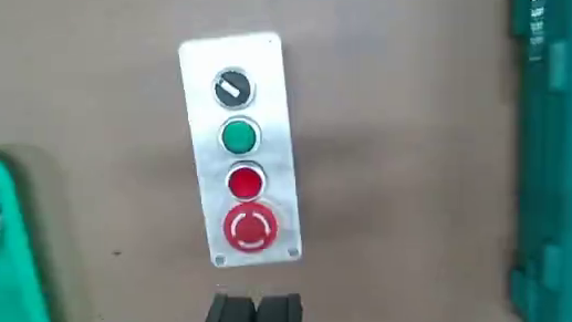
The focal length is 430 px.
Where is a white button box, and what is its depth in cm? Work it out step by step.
Location: (240, 149)
Endpoints: (228, 37), (253, 262)
Apparent span = √((253 − 228)² + (262 − 37)²) = 226 px
Physical span ≈ 16.5 cm
Distance from the camera = focal length × physical span / apparent span = 430 × 16.5 / 226 = 31.4 cm
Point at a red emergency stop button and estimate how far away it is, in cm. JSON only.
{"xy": [249, 228], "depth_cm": 30.7}
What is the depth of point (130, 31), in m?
0.354
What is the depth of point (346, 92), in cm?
36.7
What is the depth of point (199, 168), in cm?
31.2
